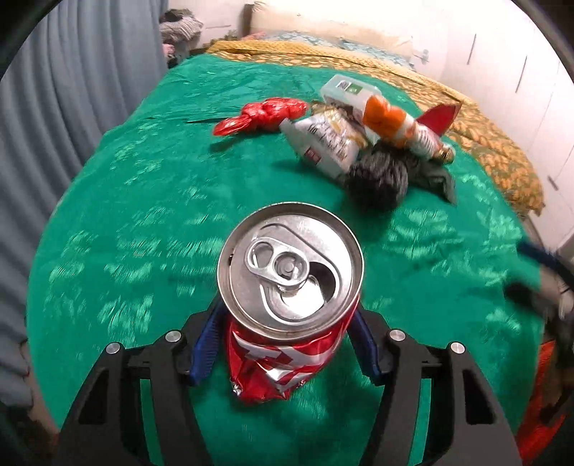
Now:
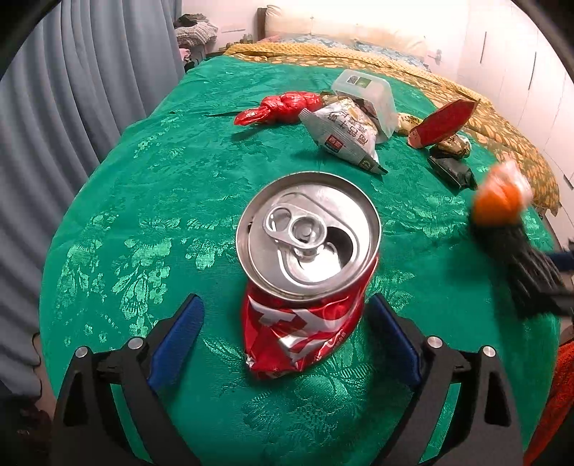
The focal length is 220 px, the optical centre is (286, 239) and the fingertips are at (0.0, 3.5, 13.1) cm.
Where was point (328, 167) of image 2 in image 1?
[308, 181]
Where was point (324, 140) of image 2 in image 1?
[303, 153]
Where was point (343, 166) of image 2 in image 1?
[322, 181]
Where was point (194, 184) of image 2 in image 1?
[173, 202]
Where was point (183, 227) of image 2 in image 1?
[163, 251]
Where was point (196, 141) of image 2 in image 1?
[174, 151]
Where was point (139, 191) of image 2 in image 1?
[117, 209]
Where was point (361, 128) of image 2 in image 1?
[341, 142]
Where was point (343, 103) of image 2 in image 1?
[327, 115]
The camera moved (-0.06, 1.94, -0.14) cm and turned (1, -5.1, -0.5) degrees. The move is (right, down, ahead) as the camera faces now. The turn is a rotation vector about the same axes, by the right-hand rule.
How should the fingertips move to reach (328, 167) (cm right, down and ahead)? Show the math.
In image 1: (308, 181)
Lens distortion: too large to triangulate
Depth by eye ≈ 19.1 cm
Right of the camera ≈ 3.9 cm
Down from the camera ≈ -6.6 cm
From the fingertips = (right, down, depth) - fingertips = (3.9, -6.6, 19.1) - (0.0, 3.5, 13.1) = (3.9, -10.1, 6.0) cm
If I closed now, would that point be between the fingertips? no
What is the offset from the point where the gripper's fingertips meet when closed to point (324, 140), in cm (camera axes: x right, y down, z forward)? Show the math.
In image 1: (303, 153)
Lens distortion: too large to triangulate
Depth by eye ≈ 19.2 cm
Right of the camera ≈ 3.6 cm
Down from the camera ≈ -9.4 cm
From the fingertips = (right, down, depth) - fingertips = (3.6, -9.4, 19.2) - (0.0, 3.5, 13.1) = (3.6, -12.9, 6.1) cm
If I closed now, would that point be between the fingertips? no
